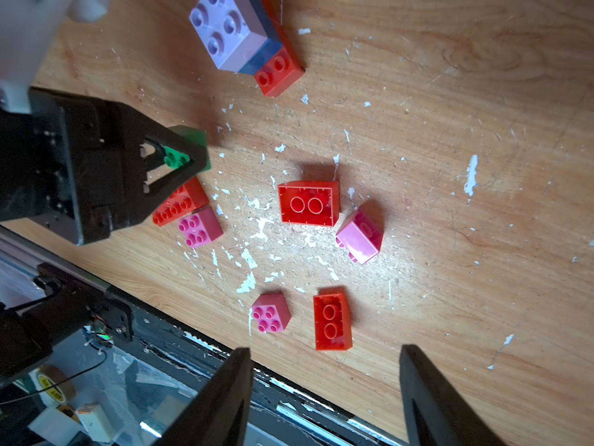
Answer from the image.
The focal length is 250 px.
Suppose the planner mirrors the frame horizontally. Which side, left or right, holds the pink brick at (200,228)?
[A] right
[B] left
[A] right
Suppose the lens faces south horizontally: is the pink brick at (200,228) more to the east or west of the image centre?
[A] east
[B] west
[A] east
